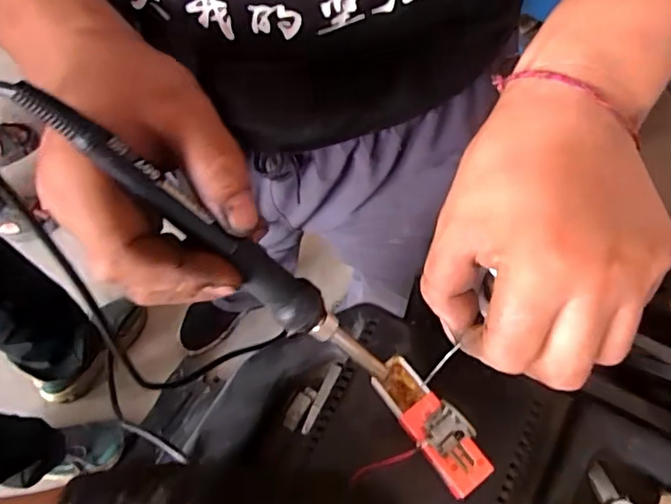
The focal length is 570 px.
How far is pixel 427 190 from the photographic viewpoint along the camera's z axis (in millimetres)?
475

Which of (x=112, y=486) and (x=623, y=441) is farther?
(x=623, y=441)

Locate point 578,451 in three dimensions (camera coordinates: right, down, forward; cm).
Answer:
(15.0, 12.3, 35.4)

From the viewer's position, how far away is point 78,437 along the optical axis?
1.149 metres

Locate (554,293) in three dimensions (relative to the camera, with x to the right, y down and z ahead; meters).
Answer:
(0.083, 0.016, 0.215)

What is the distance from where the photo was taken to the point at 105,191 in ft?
0.693

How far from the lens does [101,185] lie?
0.693ft

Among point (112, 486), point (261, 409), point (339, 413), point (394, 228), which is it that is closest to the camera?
point (112, 486)

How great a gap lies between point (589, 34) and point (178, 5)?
0.628 feet

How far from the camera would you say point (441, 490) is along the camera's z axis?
11.79 inches

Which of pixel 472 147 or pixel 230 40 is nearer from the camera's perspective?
pixel 472 147

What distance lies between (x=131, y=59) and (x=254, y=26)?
64mm

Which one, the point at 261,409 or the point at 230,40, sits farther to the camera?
the point at 261,409

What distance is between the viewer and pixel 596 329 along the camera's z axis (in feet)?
0.744

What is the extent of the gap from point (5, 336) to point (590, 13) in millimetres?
1014

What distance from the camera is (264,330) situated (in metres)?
1.301

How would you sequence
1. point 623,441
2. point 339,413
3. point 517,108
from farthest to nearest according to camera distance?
point 623,441, point 339,413, point 517,108

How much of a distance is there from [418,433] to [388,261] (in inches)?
12.65

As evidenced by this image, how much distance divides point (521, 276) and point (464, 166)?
62 mm

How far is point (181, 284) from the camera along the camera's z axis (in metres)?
0.221

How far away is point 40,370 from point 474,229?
4.043 ft

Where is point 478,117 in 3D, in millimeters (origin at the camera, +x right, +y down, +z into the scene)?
(105, -99, 418)

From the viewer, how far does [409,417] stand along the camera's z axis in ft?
0.961
